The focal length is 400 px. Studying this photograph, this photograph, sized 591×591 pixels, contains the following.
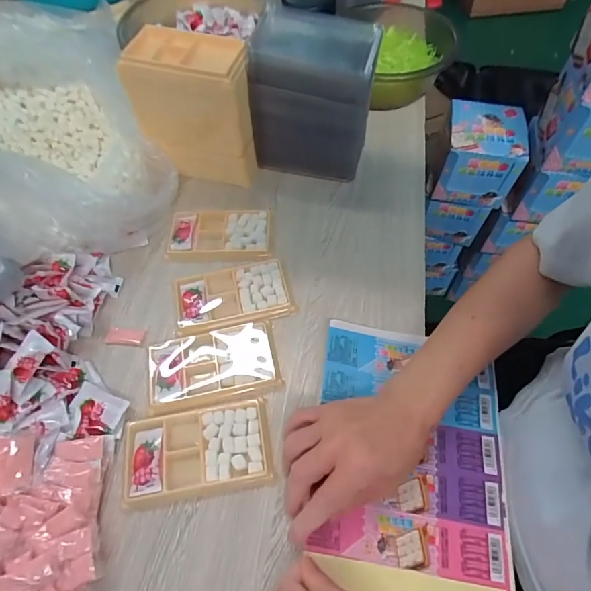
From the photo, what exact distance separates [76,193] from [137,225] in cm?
7.9

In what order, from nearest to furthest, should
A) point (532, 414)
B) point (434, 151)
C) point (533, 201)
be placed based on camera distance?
point (532, 414)
point (533, 201)
point (434, 151)

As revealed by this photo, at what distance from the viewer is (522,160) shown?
775mm

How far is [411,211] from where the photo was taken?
53.2cm

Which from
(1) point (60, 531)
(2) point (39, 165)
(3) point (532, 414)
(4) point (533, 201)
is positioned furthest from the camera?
(4) point (533, 201)

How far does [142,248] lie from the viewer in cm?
51.3

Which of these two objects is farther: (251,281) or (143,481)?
(251,281)

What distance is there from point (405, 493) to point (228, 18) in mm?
811

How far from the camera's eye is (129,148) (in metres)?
0.530

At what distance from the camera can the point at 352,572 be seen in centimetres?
31.7

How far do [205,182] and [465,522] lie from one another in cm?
50.6

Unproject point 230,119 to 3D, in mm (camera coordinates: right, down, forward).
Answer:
(-79, -213, 480)

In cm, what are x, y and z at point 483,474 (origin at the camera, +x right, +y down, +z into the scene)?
(16.9, 16.2, 35.9)

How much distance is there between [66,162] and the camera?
23.13 inches

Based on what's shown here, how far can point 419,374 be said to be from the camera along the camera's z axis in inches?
14.52

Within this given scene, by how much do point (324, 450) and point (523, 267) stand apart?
0.804ft

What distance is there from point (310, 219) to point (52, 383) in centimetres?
35.0

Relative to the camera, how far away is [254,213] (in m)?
0.522

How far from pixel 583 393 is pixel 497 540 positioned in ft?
0.515

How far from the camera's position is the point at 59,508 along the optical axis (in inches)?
13.19

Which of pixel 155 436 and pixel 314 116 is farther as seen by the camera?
pixel 314 116

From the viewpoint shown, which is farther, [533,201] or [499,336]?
[533,201]

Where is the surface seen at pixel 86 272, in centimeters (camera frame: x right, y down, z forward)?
(-25.4, -2.8, 48.2)
